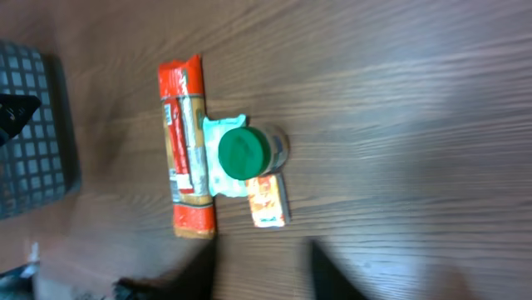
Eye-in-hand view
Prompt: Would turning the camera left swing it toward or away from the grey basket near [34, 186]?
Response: Toward

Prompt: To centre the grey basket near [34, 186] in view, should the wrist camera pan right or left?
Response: Left

